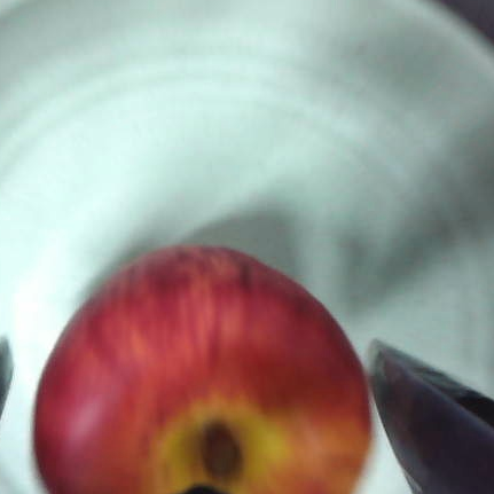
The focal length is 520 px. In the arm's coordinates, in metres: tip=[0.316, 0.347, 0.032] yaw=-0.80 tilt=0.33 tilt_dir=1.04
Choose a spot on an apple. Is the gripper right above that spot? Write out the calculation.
Apple: pixel (202, 387)
Where the gripper would land: (193, 355)
Error right in the picture ≈ 0.006 m
Error up in the picture ≈ 0.007 m (measured parallel to the ground, though from here the point appears below the landing spot)
Picture right, in the arm's axes = (cos(yaw), sin(yaw)) = (cos(-0.80), sin(-0.80)) = (0.697, -0.717)
Picture up, in the arm's axes = (-sin(yaw), cos(yaw)) = (0.717, 0.697)
Move = error right × picture right + error up × picture up = 0.006 × (0.697, -0.717) + 0.007 × (0.717, 0.697) = (0.009, 0.001) m
Goal = tip + move = (0.316, 0.347) + (0.009, 0.001) = (0.325, 0.348) m
Distance to move = √(0.009² + 0.001²) = 0.009 m
Lined up (within 0.02 m)? 0.009 < 0.02, so yes
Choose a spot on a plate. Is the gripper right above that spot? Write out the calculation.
Plate: pixel (163, 132)
Where the gripper would land: (193, 355)
Error right in the picture ≈ -0.011 m
Error up in the picture ≈ 0.059 m
Picture right, in the arm's axes = (cos(yaw), sin(yaw)) = (cos(-0.80), sin(-0.80)) = (0.697, -0.717)
Picture up, in the arm's axes = (-sin(yaw), cos(yaw)) = (0.717, 0.697)
Move = error right × picture right + error up × picture up = -0.011 × (0.697, -0.717) + 0.059 × (0.717, 0.697) = (0.035, 0.049) m
Goal = tip + move = (0.316, 0.347) + (0.035, 0.049) = (0.351, 0.396) m
Distance to move = √(0.035² + 0.049²) = 0.060 m
Lined up (within 0.02 m)? 0.060 ≥ 0.02, so no
